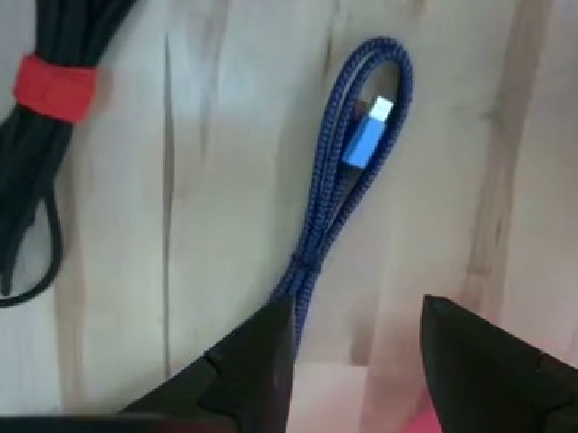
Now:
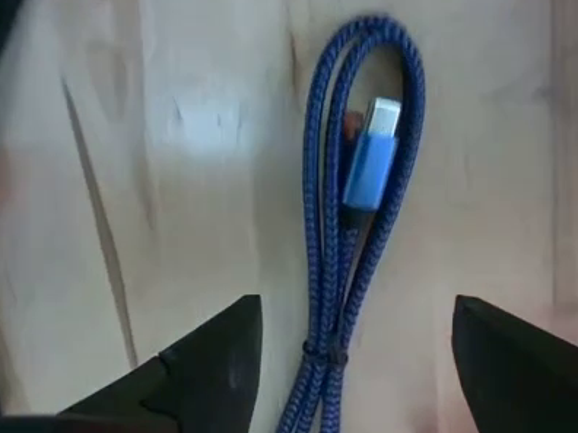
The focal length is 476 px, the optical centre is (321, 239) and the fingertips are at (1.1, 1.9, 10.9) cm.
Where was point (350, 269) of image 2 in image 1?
[336, 207]
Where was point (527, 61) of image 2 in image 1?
[481, 91]
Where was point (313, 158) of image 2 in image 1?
[328, 126]
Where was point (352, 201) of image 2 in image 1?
[348, 160]
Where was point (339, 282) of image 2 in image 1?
[327, 214]
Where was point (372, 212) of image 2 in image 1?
[360, 170]
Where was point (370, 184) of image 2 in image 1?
[362, 151]
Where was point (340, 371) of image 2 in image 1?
[314, 276]
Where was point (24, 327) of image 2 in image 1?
[92, 199]
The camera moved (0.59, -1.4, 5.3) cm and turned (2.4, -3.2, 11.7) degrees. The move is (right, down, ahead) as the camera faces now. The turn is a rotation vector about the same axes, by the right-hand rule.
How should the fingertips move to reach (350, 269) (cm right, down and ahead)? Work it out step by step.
In image 1: (336, 207)
Lens distortion: small
With the camera's turn undone = (336, 207) rotated by (-2.4, 3.2, -11.7) degrees = (358, 222)
Parallax in y = 222 − 269 = -47 px
Pixels from centre = 222 − 239 = -17 px
Depth = (focal length × move down − pixels from centre × move ahead) ÷ parallax = (476 × (-1.4) − (-17) × 5.3) ÷ (-47) = (-666.4 − (-90.1)) ÷ (-47) = -576.3 ÷ (-47) = 12.3 cm
Right of the camera = (x − centre x) × depth ÷ focal length = (350 − 321) × 12.3 ÷ 476 = 0.7 cm
Down from the camera = (y − centre y) × depth ÷ focal length = (269 − 239) × 12.3 ÷ 476 = 0.8 cm
Offset = (right, down, depth) − fingertips = (0.7, 0.8, 12.3) − (1.1, 1.9, 10.9) = (-0.4, -1.1, 1.4) cm
Between the fingers? no
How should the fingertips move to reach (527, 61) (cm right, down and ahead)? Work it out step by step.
In image 1: (481, 91)
Lens distortion: small
With the camera's turn undone = (481, 91) rotated by (-2.4, 3.2, -11.7) degrees = (477, 78)
Parallax in x = 477 − 527 = -50 px
Pixels from centre = 477 − 321 = 156 px
Depth = (focal length × move right − pixels from centre × move ahead) ÷ parallax = (476 × 0.59 − 156 × 5.3) ÷ (-50) = (280.84 − 826.8) ÷ (-50) = -545.96 ÷ (-50) = 10.9 cm
Right of the camera = (x − centre x) × depth ÷ focal length = (527 − 321) × 10.9 ÷ 476 = 4.7 cm
Down from the camera = (y − centre y) × depth ÷ focal length = (61 − 239) × 10.9 ÷ 476 = -4.1 cm
Offset = (right, down, depth) − fingertips = (4.7, -4.1, 10.9) − (1.1, 1.9, 10.9) = (3.6, -6.0, 0.0) cm
Between the fingers? no
